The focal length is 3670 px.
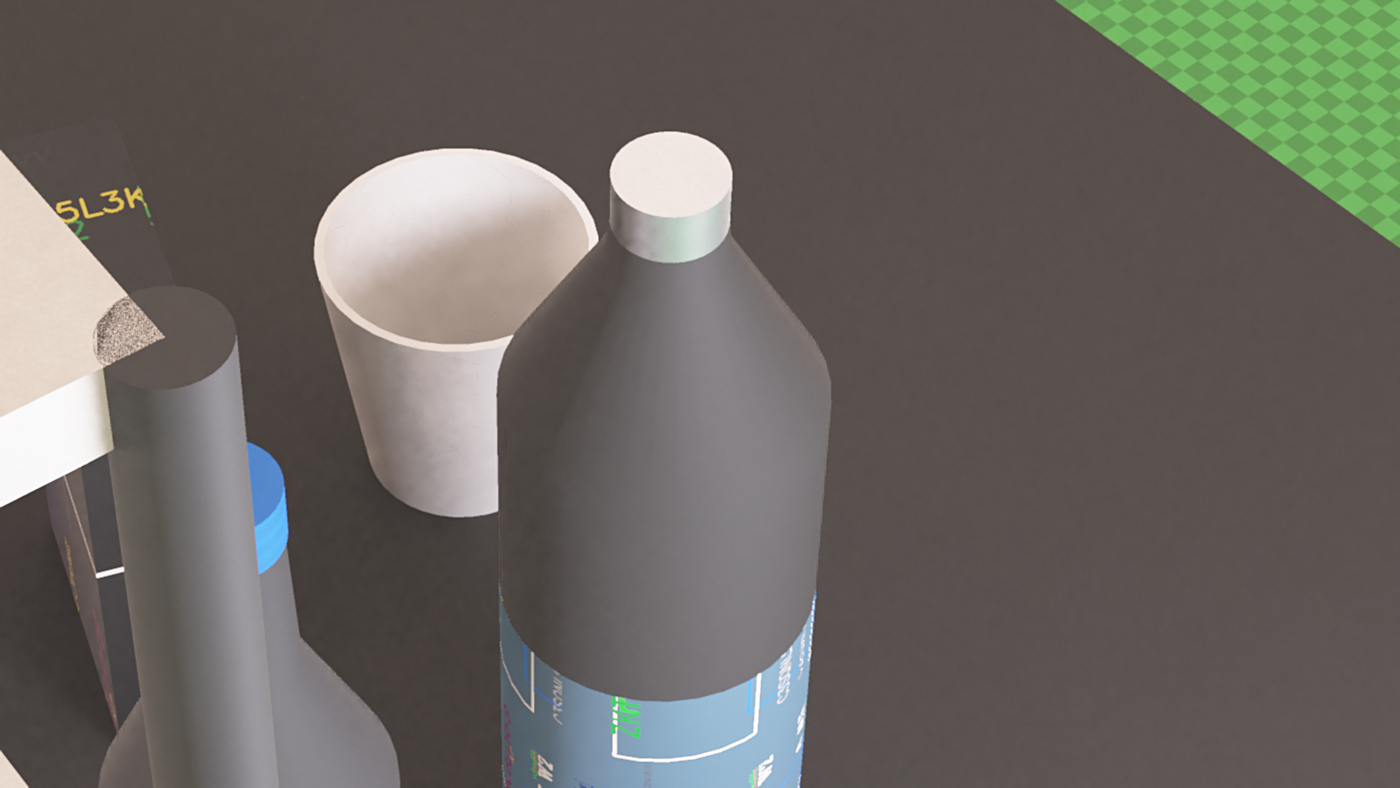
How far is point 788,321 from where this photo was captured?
94.9 centimetres

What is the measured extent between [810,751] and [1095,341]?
210mm

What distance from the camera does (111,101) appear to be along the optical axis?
4.480 ft

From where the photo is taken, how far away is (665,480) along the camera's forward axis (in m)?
0.931

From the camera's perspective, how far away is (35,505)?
1233 millimetres

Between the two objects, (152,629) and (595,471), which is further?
(595,471)

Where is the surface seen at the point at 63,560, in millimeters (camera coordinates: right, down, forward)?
(-210, 55, 1213)

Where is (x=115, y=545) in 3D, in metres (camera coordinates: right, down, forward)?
(-0.174, 0.045, 1.096)

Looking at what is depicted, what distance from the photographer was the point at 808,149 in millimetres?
1359

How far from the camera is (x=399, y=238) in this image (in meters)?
1.228

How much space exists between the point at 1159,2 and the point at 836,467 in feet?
4.609

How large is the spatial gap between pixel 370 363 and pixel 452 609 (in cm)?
9.0

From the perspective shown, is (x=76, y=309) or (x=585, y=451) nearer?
(x=76, y=309)

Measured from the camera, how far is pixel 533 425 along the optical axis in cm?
94.3

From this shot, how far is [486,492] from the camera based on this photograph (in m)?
1.225

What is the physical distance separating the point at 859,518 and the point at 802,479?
0.290 metres

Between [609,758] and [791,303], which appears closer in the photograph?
[609,758]
